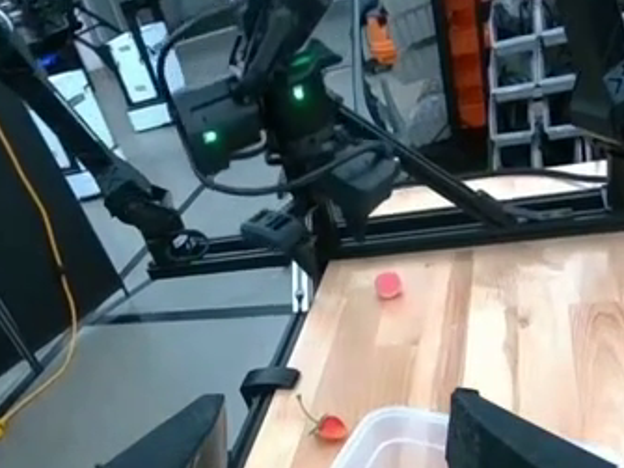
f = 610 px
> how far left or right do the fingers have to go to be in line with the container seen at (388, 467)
6.8 cm to the right
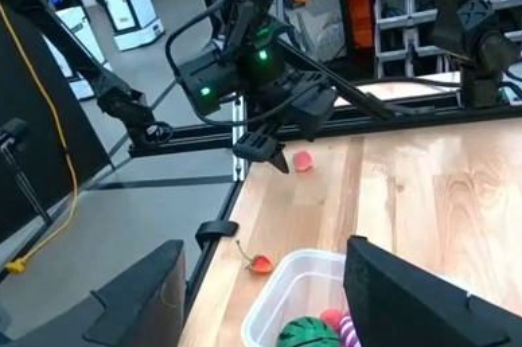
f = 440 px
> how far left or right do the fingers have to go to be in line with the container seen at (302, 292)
6.8 cm to the right
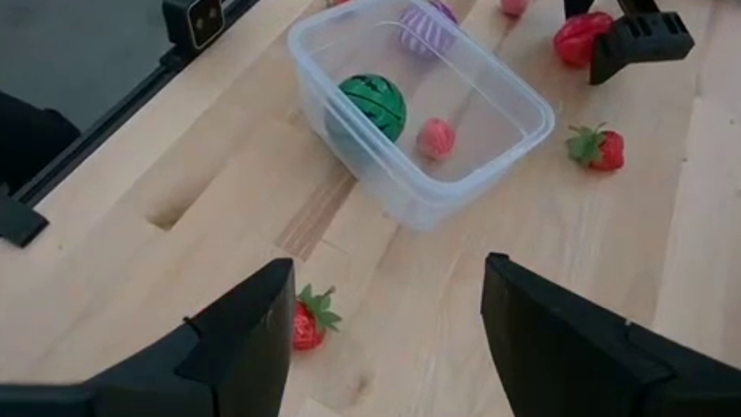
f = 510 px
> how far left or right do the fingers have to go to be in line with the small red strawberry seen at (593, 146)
19.7 cm to the right
